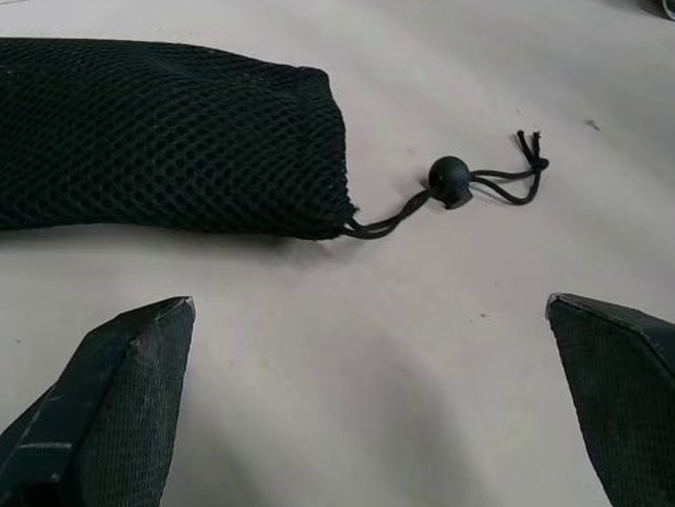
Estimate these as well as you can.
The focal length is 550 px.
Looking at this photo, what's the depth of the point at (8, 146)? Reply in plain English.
As far as I can tell, the point at (8, 146) is 5.9 in from the camera.
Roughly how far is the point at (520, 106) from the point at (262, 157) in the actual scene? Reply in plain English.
The 3D distance between the point at (520, 106) and the point at (262, 157) comes to 5.5 in.
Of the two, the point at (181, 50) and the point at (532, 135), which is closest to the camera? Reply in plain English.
The nearer to the camera, of the point at (181, 50) and the point at (532, 135), is the point at (181, 50).
